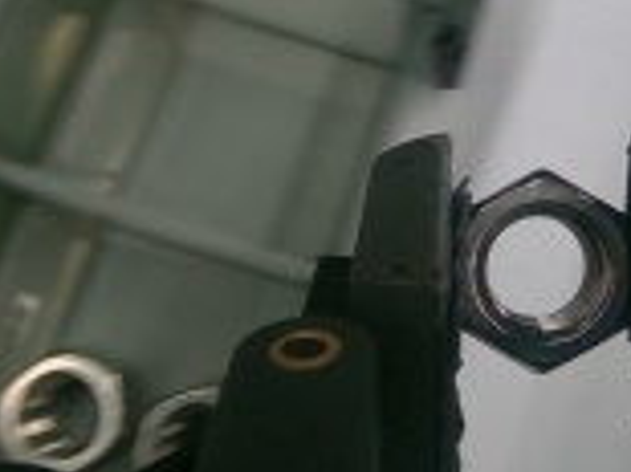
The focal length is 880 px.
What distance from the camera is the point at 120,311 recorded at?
17.8 centimetres

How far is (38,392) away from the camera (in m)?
0.173

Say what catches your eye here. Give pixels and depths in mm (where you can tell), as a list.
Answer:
- box (10, 75): 157 mm
- steel hex nut (543, 343)

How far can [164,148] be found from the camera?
0.595ft

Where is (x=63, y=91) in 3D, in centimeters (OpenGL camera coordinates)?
(-4.9, 2.9, -18.1)

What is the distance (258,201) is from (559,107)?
0.210 feet

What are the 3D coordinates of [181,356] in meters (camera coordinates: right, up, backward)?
(-0.024, -0.022, -0.176)

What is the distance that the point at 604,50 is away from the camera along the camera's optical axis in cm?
17.7

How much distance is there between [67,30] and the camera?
173 millimetres

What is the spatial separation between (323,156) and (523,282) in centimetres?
4.7

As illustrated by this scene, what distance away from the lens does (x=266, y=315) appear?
17.5cm

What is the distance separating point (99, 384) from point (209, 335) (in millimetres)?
21

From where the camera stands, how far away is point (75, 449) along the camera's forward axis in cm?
17.4

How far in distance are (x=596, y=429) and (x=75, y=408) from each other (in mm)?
98

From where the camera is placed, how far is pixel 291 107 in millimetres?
180
